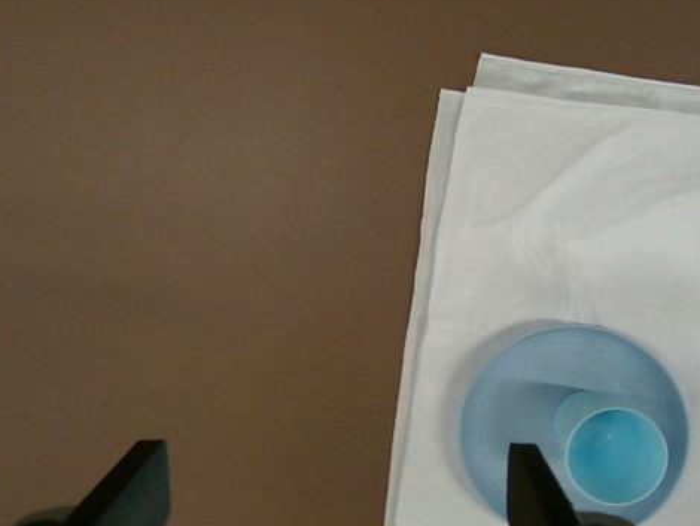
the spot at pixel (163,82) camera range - 0.56 m.
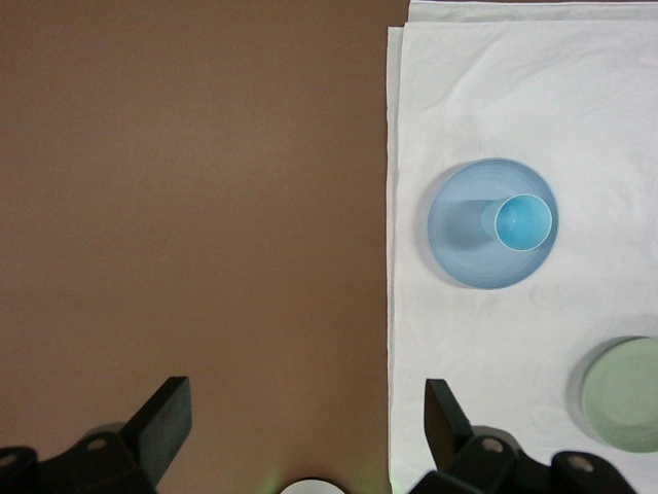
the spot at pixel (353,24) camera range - 0.58 m.
